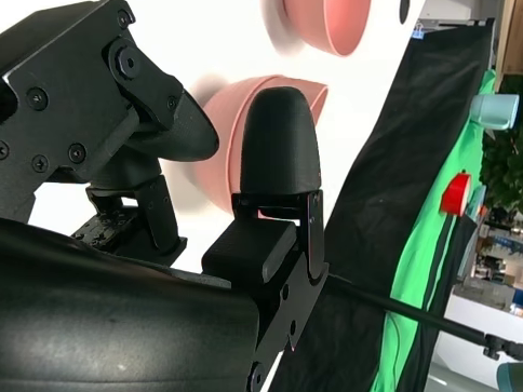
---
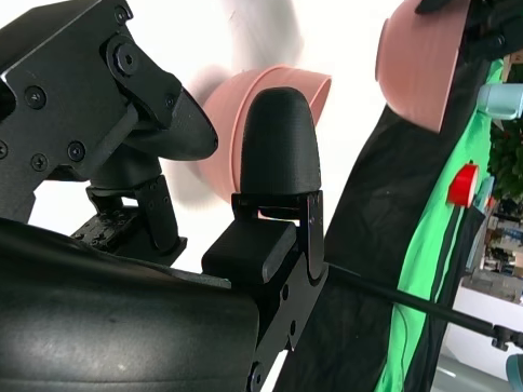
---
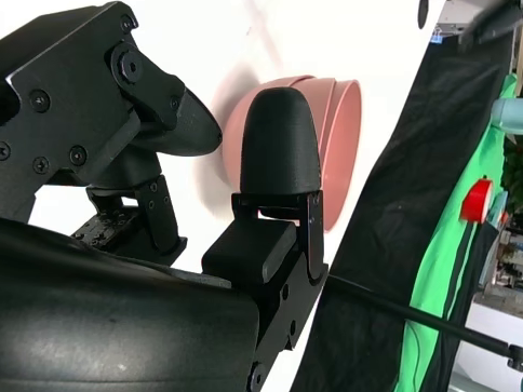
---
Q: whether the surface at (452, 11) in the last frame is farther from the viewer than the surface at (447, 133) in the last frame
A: Yes.
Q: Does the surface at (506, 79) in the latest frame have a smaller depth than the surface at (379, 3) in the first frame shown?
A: No.
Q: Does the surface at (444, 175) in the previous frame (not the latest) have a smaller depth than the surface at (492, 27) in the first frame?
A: Yes.
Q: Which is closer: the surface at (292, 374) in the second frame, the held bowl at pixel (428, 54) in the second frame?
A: held bowl at pixel (428, 54) in the second frame
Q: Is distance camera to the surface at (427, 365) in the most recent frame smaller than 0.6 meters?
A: No.
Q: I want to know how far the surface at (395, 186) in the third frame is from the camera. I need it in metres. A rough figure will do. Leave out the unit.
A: 0.87
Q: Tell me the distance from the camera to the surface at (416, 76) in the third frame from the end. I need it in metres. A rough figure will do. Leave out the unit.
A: 0.96
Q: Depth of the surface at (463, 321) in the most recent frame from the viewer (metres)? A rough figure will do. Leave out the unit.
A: 1.29
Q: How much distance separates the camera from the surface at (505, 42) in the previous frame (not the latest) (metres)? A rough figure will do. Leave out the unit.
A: 0.28
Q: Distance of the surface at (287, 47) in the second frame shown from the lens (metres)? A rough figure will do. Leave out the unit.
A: 0.43
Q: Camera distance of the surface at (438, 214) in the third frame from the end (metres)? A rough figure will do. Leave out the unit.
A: 0.91
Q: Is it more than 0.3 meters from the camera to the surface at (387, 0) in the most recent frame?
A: Yes.
